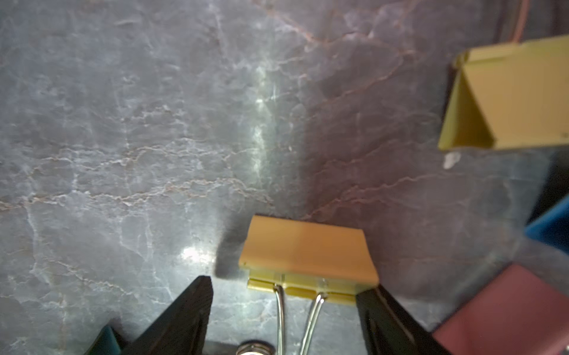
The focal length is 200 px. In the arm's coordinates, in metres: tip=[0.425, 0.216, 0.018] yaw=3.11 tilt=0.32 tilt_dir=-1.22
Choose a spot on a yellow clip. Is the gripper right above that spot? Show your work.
Yellow clip: at (308, 249)
Where the gripper would land: (282, 288)
Offset right in the picture ≈ 0.012 m
Offset up in the picture ≈ 0.024 m
Picture right, in the arm's axes = (cos(yaw), sin(yaw)) = (cos(3.11), sin(3.11)) = (-1.000, 0.032)
Picture up, in the arm's axes = (-sin(yaw), cos(yaw)) = (-0.032, -1.000)
Move = offset right × picture right + offset up × picture up = 0.012 × (-1.000, 0.032) + 0.024 × (-0.032, -1.000) = (-0.013, -0.024) m
New position = tip + move = (0.425, 0.216) + (-0.013, -0.024) = (0.412, 0.192) m
Length of the move = √((-0.013)² + (-0.024)²) = 0.027 m
Lined up (within 0.02 m)? 0.027 ≥ 0.02, so no
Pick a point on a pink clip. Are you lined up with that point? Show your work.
Pink clip: at (508, 313)
Where the gripper would land: (282, 288)
Offset right in the picture ≈ 0.096 m
Offset up in the picture ≈ -0.001 m
Picture right, in the arm's axes = (cos(yaw), sin(yaw)) = (cos(3.11), sin(3.11)) = (-1.000, 0.032)
Picture up, in the arm's axes = (-sin(yaw), cos(yaw)) = (-0.032, -1.000)
Move = offset right × picture right + offset up × picture up = 0.096 × (-1.000, 0.032) + (-0.001) × (-0.032, -1.000) = (-0.096, 0.004) m
New position = tip + move = (0.425, 0.216) + (-0.096, 0.004) = (0.329, 0.220) m
Length of the move = √((-0.096)² + 0.004²) = 0.096 m
Lined up (within 0.02 m)? 0.096 ≥ 0.02, so no
